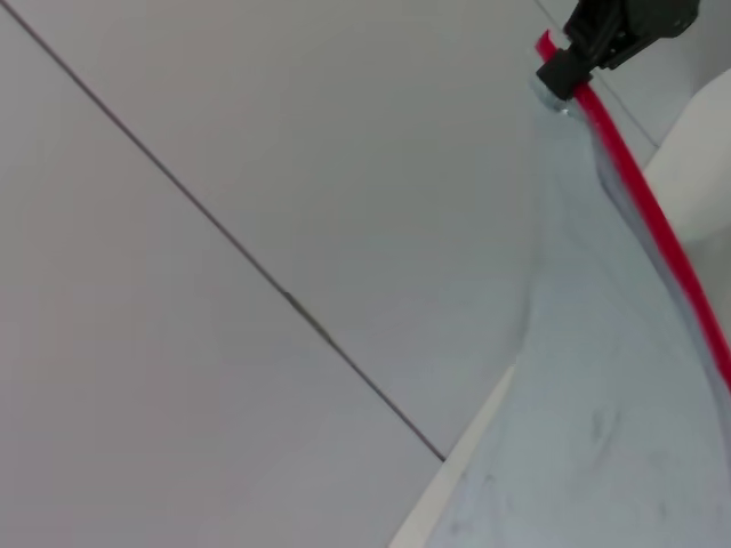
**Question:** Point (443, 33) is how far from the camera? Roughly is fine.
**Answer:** I'd estimate 55 cm.

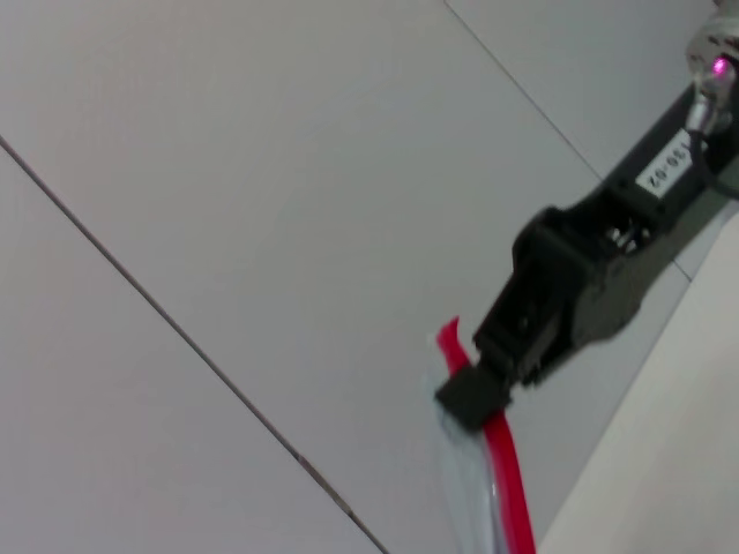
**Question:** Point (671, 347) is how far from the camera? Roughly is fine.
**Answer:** I'd estimate 56 cm.

